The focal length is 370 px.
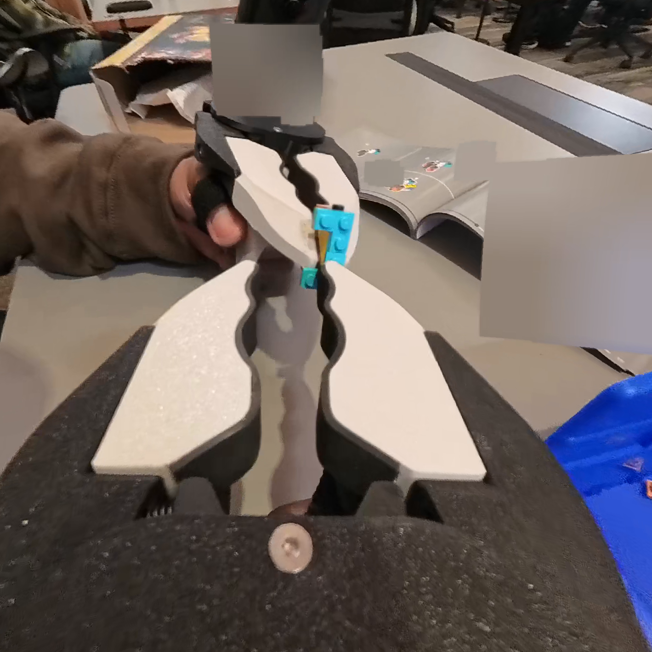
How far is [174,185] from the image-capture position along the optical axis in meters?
0.235

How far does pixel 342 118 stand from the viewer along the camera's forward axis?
1.558 feet

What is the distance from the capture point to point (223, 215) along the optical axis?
0.582 feet

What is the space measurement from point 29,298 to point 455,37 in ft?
2.831

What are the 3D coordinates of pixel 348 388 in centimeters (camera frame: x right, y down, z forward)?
(0.4, 1.3, 8.2)

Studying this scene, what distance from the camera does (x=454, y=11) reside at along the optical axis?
4.029 m

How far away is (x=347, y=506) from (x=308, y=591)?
153 millimetres

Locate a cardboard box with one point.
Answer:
[145, 58]

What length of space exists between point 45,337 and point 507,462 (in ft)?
0.947

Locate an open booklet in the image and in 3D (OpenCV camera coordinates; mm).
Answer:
(422, 191), at (84, -121, 329)

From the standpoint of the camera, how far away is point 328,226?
137 mm

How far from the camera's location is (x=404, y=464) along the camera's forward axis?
0.227 feet

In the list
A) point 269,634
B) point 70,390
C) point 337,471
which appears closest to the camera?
point 269,634

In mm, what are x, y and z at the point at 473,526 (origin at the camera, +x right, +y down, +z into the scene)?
(22, 30, 63)

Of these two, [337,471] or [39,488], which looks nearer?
[39,488]

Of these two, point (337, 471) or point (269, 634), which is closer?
point (269, 634)

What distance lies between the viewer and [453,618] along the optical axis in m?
0.050

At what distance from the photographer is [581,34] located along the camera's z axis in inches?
133.74

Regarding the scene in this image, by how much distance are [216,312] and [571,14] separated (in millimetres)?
4337
